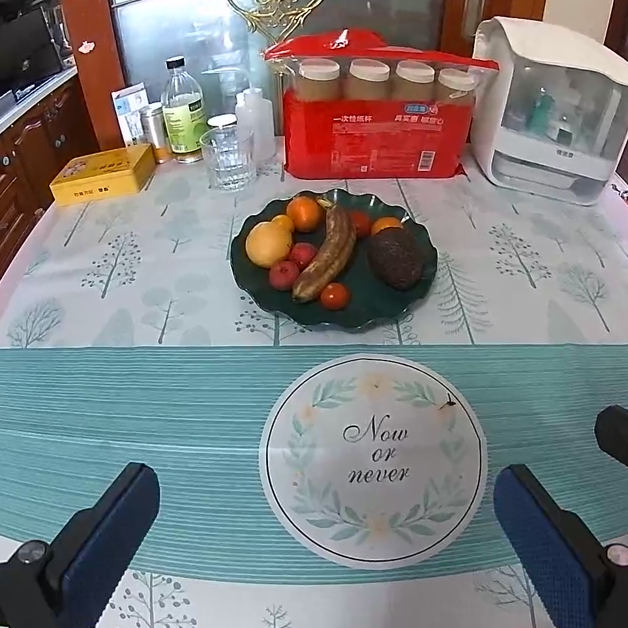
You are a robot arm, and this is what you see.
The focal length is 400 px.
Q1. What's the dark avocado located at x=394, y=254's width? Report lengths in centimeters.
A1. 5.9 cm.

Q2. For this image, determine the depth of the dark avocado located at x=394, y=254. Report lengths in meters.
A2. 0.415 m.

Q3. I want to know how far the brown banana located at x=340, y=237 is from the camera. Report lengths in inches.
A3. 17.5 in.

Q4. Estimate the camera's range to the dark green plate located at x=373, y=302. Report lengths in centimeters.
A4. 43.7 cm.

